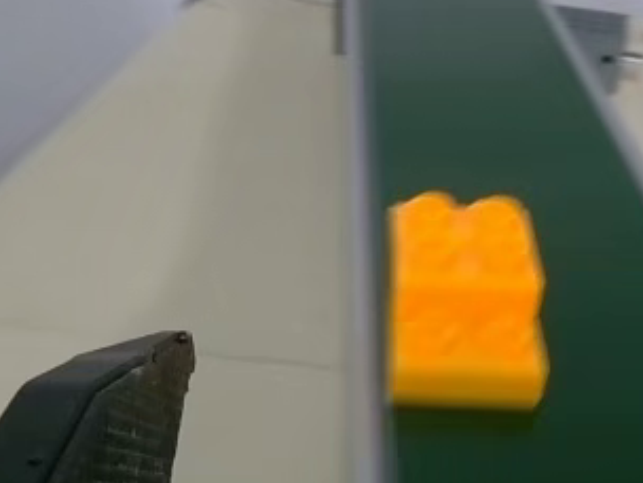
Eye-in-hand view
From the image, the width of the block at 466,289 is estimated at 2.9 cm.
